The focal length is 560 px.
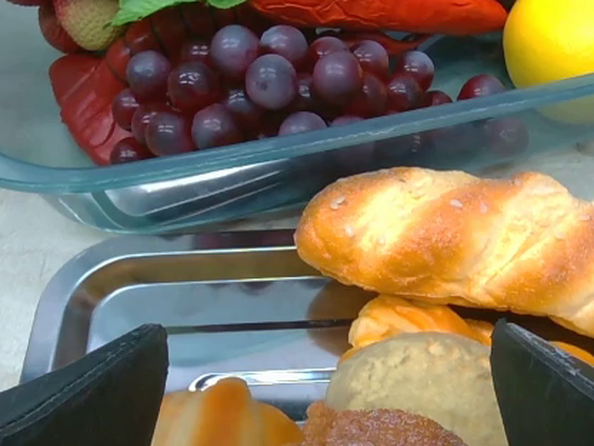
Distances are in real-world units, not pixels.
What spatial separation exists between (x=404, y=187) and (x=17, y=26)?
0.228 m

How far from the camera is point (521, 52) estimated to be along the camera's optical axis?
0.273 m

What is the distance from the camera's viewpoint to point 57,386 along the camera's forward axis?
0.100 m

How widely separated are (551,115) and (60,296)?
0.724 ft

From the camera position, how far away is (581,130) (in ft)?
0.862

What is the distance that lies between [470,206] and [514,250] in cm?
2.2

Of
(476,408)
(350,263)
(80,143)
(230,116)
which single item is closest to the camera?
(476,408)

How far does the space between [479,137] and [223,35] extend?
111 millimetres

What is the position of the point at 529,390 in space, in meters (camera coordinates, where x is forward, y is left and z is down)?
(0.115, -0.050, 0.036)

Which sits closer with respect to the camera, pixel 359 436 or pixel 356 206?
pixel 359 436

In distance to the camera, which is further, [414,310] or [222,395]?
[414,310]

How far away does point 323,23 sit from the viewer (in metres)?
0.252

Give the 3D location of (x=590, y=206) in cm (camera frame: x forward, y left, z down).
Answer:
(20.5, -11.0, -0.6)

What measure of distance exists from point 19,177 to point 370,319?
0.426 feet

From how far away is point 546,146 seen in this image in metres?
0.268

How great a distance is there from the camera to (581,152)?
28.4 cm

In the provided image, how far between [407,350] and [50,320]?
0.496 ft

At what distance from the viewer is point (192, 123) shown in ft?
0.749

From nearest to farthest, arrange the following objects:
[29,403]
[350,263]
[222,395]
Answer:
1. [29,403]
2. [222,395]
3. [350,263]

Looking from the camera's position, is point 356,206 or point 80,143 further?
point 80,143

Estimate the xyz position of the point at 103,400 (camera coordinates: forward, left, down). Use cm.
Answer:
(10.8, 3.7, 3.5)

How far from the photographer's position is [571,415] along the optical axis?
0.094 m

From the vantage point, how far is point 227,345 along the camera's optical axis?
9.27 inches
